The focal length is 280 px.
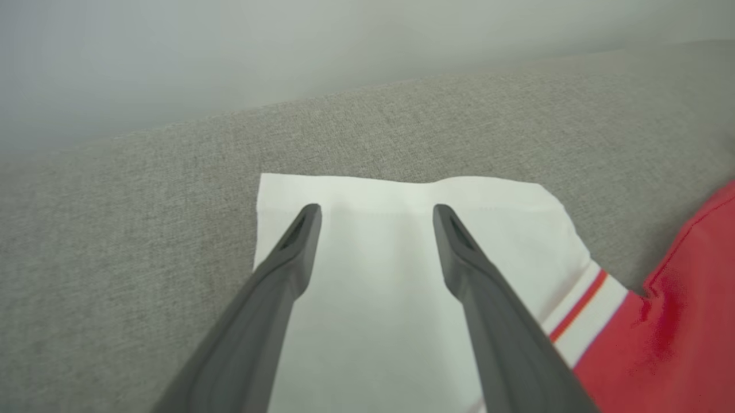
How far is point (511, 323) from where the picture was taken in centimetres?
6.9

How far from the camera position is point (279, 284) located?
80 millimetres

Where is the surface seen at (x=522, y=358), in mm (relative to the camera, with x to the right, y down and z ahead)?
(34, 35, 59)

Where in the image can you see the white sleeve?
[401,229]

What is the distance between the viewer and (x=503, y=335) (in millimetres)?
67

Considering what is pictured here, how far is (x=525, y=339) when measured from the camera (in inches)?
2.48

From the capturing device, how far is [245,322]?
0.223 feet

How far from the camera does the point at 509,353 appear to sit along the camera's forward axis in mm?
62

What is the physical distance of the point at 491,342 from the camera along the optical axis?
65 millimetres

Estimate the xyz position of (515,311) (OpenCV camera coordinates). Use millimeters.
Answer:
(37, 28, 70)

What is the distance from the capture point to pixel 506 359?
6.1 cm
